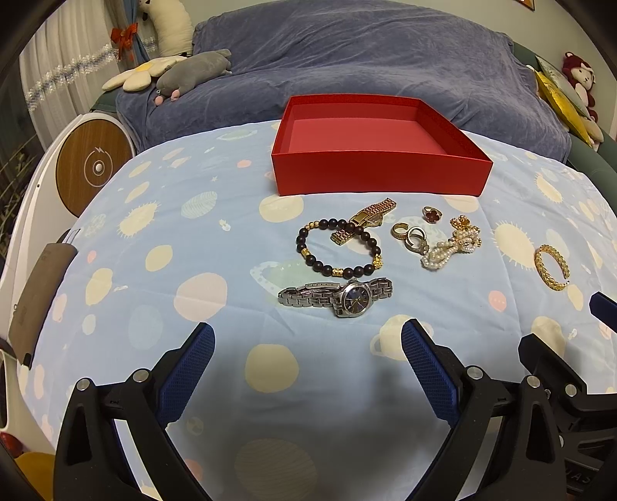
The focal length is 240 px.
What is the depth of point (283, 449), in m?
0.105
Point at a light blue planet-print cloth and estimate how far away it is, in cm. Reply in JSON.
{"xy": [309, 404], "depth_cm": 12.3}
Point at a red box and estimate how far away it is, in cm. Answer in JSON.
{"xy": [337, 143], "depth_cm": 31.1}
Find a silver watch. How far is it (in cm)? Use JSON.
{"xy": [350, 300], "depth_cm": 15.3}
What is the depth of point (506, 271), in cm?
16.4
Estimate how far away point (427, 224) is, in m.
0.206
